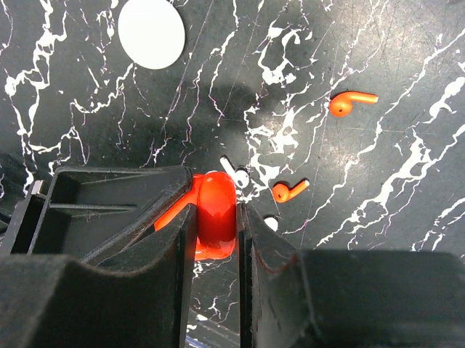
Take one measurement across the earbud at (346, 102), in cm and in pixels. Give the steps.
Actual span: about 2.9 cm
Edge pixels: (330, 110), (368, 93)
Apparent span = sqrt((368 - 330)^2 + (110 - 93)^2) = 42 px
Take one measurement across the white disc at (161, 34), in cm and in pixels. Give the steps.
Actual span: about 4.9 cm
Edge pixels: (119, 34), (184, 34)
Apparent span = 184 - 119 = 65 px
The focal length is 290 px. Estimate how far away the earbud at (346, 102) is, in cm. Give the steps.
Depth = focal length * actual span / apparent span = 290 * 2.9 / 42 = 20.0 cm
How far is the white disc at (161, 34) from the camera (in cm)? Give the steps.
Depth = focal length * actual span / apparent span = 290 * 4.9 / 65 = 21.9 cm
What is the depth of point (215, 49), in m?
0.216
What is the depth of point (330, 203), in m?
0.256
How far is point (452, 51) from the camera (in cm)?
18.2
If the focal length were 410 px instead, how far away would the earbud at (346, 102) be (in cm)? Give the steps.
Depth = focal length * actual span / apparent span = 410 * 2.9 / 42 = 28.3 cm
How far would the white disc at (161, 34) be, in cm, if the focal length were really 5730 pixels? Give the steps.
Depth = focal length * actual span / apparent span = 5730 * 4.9 / 65 = 432.0 cm
